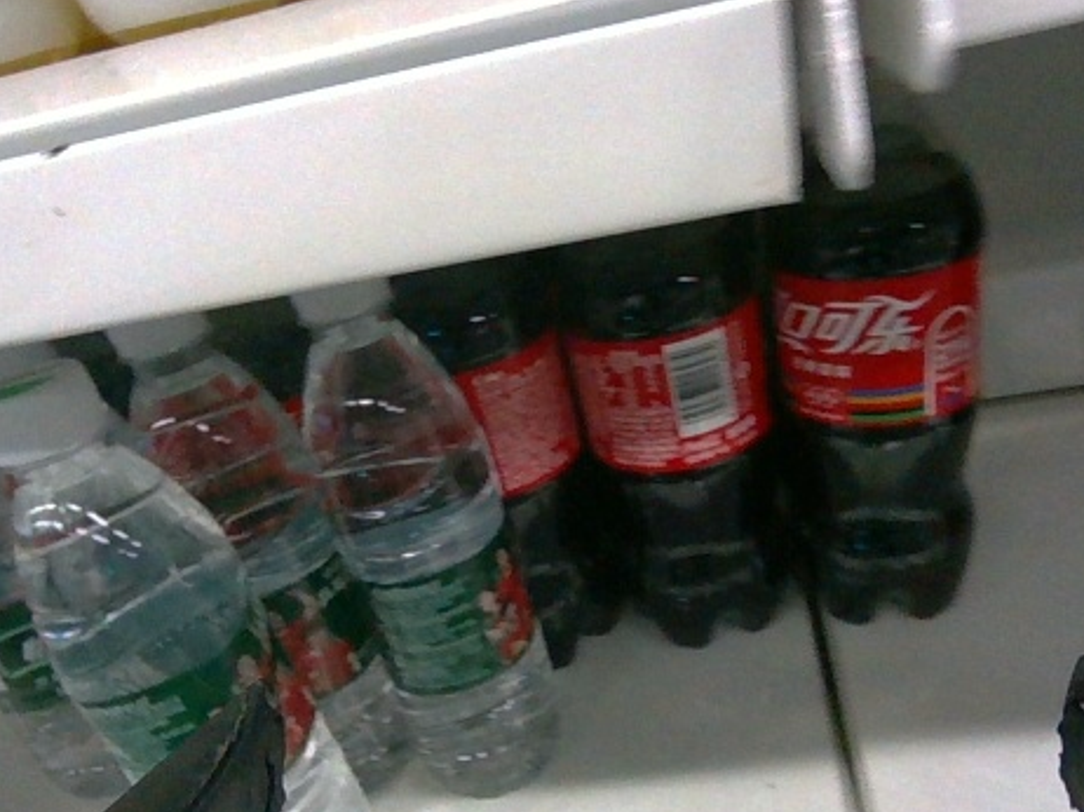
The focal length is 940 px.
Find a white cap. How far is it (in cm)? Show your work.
Pixel: (45, 416)
Edges: (22, 380), (52, 457)
Apparent span = sqrt((52 - 22)^2 + (457 - 380)^2) = 83 px
Real span: about 2.1 cm
Distance = focal length * real span / apparent span = 940 * 2.1 / 83 = 23.8 cm
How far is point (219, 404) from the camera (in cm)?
31.9
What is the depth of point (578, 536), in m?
0.411
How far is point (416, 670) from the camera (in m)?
0.346
